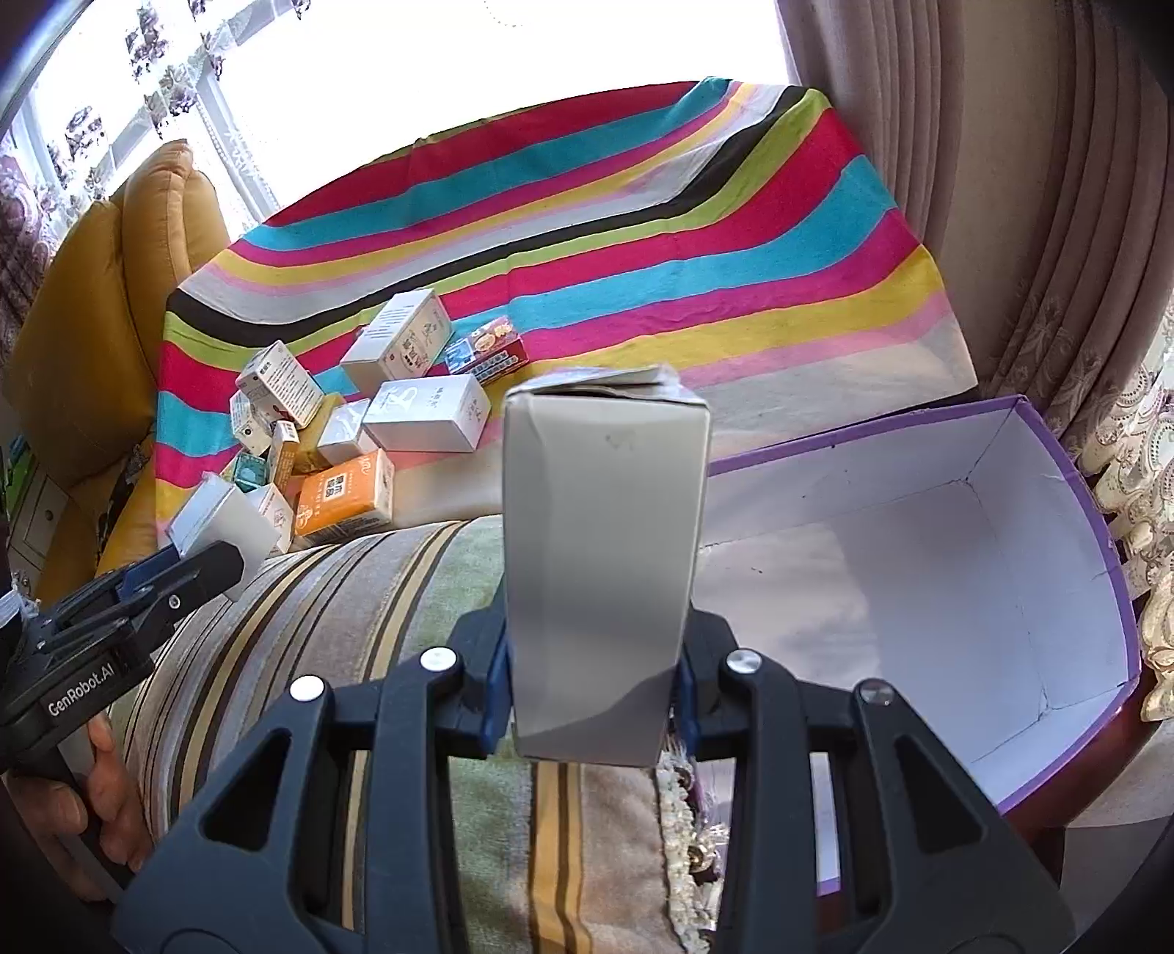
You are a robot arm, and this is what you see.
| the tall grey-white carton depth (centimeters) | 7.9 |
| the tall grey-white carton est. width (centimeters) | 3.5 |
